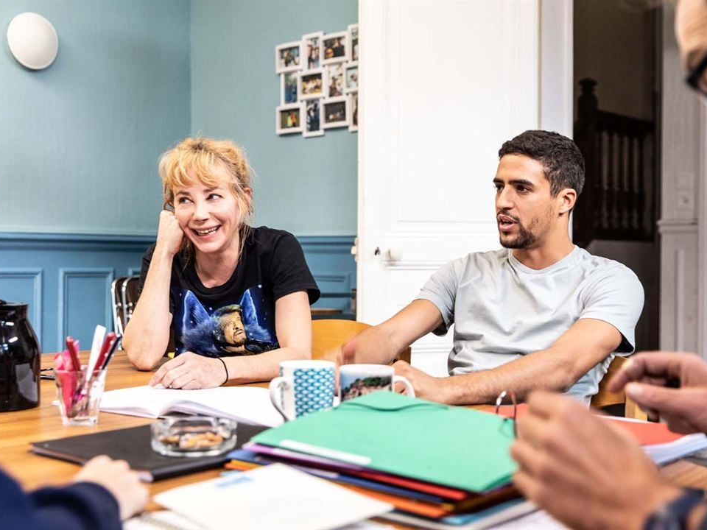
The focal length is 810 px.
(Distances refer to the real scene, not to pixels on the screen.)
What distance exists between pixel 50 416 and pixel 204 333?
727 millimetres

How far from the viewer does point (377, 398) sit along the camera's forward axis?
98 cm

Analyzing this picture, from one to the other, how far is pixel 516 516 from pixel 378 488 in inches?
5.2

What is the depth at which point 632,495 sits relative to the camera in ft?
1.85

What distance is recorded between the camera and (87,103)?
4256mm

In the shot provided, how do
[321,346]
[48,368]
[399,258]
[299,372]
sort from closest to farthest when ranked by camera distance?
[299,372], [48,368], [321,346], [399,258]

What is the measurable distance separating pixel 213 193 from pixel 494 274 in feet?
2.36

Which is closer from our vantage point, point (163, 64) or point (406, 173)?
point (406, 173)

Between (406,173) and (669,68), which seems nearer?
(406,173)

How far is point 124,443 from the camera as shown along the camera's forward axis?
97cm

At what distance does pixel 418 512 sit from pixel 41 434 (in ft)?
2.03

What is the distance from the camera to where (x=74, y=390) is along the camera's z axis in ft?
3.81

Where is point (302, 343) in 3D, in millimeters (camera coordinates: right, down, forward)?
(-116, 177, 1824)

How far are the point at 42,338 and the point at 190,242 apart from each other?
2.25m

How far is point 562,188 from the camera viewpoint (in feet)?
6.61

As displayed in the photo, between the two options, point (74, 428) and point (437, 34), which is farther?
point (437, 34)

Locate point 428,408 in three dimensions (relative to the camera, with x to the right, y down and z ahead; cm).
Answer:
(9, 17, 97)

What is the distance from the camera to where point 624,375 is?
39.4 inches

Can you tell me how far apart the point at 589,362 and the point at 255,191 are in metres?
2.93

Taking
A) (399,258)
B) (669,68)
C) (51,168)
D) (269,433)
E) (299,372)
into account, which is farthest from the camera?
(669,68)

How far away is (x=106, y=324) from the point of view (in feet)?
14.1

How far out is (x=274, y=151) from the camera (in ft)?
14.3

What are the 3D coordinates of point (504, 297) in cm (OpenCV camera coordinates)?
(36, 8, 195)
